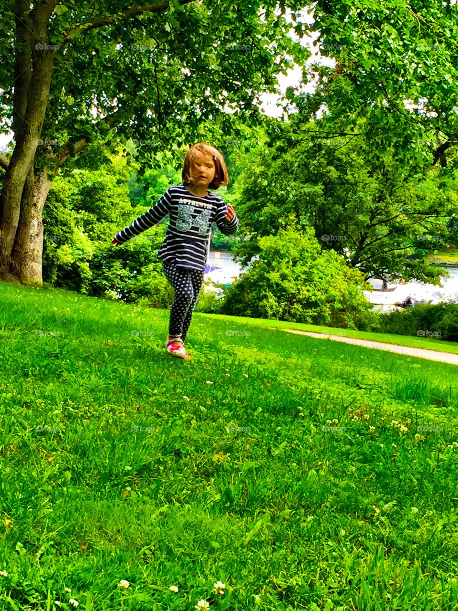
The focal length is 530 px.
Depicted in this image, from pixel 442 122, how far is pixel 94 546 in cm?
1092

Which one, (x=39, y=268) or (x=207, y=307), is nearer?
(x=39, y=268)

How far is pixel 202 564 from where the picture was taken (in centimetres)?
239

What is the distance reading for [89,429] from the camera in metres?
3.61

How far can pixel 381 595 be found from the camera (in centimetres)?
229

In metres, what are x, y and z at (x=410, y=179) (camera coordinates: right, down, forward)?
(8.25, -5.73, 24.19)

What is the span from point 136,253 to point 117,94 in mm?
14372

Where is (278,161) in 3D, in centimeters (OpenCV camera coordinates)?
(194, -565, 2088)

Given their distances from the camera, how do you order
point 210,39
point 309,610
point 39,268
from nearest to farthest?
point 309,610 < point 210,39 < point 39,268

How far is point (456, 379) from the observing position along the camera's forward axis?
8.92m

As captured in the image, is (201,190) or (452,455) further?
(201,190)

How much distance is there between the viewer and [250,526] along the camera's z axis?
2732 millimetres

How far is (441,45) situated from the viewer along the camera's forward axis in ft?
32.7

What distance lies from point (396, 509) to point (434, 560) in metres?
0.47

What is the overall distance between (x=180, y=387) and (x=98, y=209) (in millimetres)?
24891

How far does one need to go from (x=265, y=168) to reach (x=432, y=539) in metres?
29.1

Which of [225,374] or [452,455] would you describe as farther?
[225,374]

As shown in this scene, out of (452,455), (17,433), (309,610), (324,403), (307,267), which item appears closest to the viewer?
(309,610)

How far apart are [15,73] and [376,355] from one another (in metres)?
11.1

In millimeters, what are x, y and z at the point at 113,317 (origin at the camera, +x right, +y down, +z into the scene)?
(-1921, 194, 8820)

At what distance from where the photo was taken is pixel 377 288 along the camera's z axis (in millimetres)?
61000

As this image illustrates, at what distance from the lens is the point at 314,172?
16.0 m

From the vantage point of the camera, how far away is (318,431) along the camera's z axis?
426 centimetres
